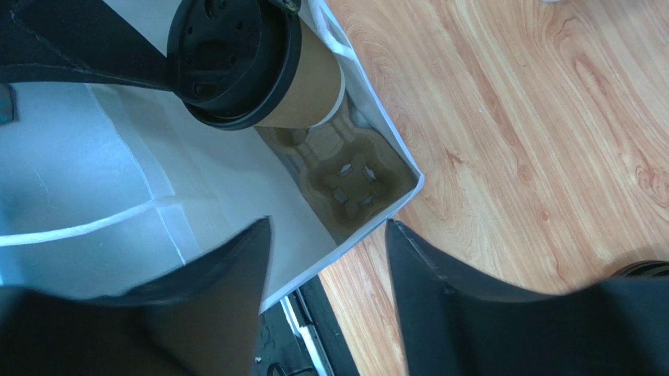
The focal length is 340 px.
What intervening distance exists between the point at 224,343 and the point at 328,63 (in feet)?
0.59

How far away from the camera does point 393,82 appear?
40.0 centimetres

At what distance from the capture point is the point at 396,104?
39.8 centimetres

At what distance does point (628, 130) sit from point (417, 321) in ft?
1.25

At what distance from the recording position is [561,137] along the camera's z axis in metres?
0.35

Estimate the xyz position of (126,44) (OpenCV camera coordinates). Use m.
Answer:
(-0.106, -0.074, 0.173)

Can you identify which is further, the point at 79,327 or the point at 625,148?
the point at 625,148

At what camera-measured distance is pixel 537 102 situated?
0.36m

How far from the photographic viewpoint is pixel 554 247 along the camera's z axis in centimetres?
35.3

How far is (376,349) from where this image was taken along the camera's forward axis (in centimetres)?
39.8

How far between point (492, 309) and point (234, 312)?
6.9 centimetres

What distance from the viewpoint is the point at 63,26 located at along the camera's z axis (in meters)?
0.15

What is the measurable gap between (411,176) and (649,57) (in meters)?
0.26

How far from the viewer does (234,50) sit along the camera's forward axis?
17.0 centimetres

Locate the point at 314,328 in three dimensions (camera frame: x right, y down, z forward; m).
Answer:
(-0.020, 0.179, 0.423)

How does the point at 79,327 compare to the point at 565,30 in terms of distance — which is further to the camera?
the point at 565,30

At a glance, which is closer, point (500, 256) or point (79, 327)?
point (79, 327)
